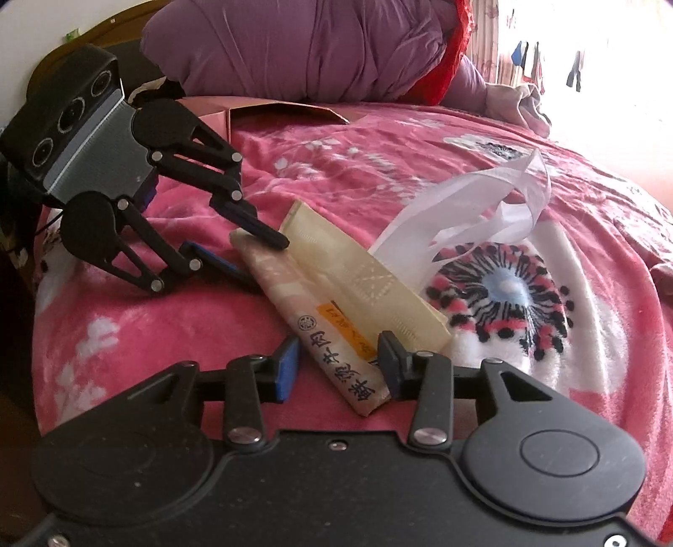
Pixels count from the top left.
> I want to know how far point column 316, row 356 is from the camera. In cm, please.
approx. 14.9 cm
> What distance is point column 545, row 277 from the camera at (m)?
approx. 0.195 m
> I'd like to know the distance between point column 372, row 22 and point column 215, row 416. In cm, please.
approx. 79.8 cm
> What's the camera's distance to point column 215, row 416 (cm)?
approx. 11.5 cm
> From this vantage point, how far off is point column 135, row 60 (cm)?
approx. 100.3 cm
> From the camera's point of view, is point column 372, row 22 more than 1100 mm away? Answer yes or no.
no
